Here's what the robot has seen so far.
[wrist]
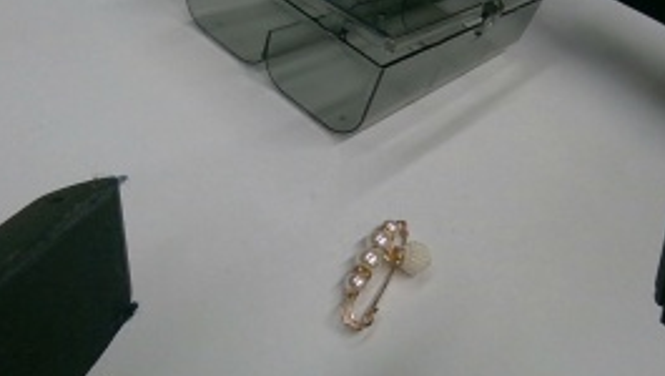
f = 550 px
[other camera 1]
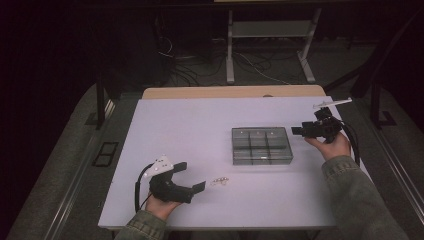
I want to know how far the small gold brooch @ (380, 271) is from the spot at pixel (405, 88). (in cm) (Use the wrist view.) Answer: 10.3 centimeters.
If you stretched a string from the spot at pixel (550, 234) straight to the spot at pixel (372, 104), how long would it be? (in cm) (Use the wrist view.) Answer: 10.1 centimeters.
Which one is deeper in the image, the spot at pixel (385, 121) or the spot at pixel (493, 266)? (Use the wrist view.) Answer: The spot at pixel (385, 121).
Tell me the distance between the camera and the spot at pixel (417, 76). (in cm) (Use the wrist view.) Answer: 26.2 centimeters.
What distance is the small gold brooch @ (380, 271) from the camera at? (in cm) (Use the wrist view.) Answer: 19.9 centimeters.
